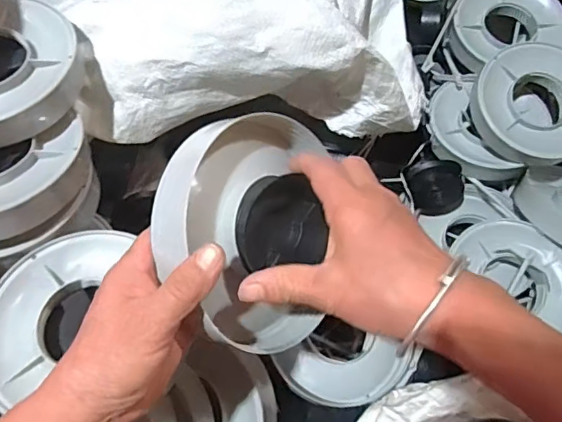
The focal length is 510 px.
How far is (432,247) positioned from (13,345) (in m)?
0.31

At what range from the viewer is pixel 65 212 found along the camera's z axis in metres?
0.43

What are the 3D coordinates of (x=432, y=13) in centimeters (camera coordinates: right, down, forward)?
(22.3, -29.0, 72.9)

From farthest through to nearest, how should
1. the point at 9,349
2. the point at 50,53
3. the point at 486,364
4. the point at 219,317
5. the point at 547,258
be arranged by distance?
the point at 547,258 > the point at 50,53 > the point at 9,349 > the point at 219,317 > the point at 486,364

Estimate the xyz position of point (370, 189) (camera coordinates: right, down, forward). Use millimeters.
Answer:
(52, -13, 295)

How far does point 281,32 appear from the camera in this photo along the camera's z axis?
1.471ft

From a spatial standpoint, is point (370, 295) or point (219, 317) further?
point (219, 317)

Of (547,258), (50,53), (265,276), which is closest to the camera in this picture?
(265,276)

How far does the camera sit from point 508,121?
635 millimetres

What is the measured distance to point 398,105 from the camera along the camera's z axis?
538 millimetres

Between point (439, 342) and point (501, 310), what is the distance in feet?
0.11

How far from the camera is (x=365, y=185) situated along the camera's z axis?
0.30 meters

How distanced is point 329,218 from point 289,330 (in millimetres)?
113

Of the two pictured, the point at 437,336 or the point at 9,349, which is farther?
the point at 9,349

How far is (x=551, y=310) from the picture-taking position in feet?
1.95

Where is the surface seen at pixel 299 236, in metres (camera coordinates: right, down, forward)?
(0.013, 0.017, 0.350)

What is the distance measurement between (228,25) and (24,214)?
0.774 ft

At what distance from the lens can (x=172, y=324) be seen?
0.27 m

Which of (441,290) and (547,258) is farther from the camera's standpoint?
(547,258)

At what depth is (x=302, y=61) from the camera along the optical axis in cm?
46.2

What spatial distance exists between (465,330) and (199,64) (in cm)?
32.0

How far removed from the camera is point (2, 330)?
0.38 m

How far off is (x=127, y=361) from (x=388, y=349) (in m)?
0.36
